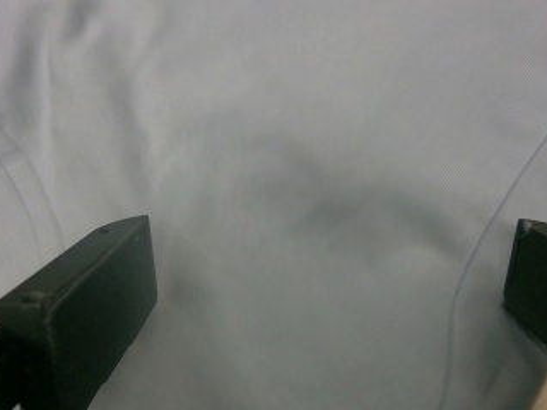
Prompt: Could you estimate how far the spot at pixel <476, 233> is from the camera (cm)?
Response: That's 9.9 centimetres.

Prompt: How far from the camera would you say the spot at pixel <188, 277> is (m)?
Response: I'd say 0.108 metres.

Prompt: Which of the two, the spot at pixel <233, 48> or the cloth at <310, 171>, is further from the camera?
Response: The spot at pixel <233, 48> is the farther one.

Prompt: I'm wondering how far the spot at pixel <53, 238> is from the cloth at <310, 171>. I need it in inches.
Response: I get 3.3 inches.

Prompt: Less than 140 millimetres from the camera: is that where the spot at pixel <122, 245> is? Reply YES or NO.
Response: YES

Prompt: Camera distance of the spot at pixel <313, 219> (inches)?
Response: Its depth is about 4.4 inches.

